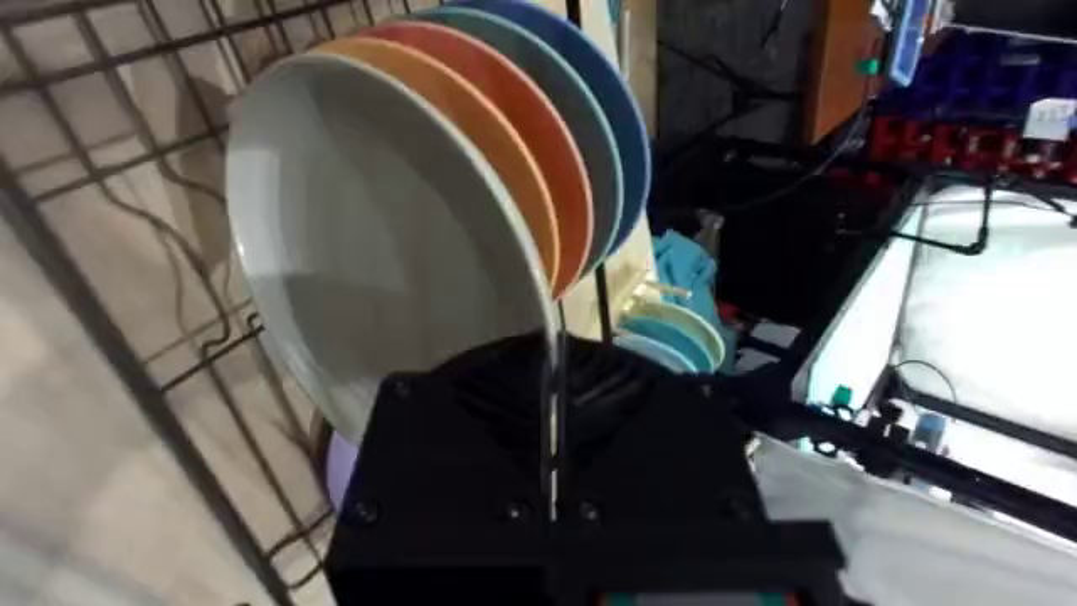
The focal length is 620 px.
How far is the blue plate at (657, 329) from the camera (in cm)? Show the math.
Real span ≈ 9.6 cm
Opposite edges: (629, 316), (711, 363)
Apparent span = √((711 − 629)² + (363 − 316)²) = 95 px
Depth = focal length × real span / apparent span = 620 × 9.6 / 95 = 62.7 cm
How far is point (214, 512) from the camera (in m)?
0.384
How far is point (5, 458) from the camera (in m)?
0.293
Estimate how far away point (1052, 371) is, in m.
2.347
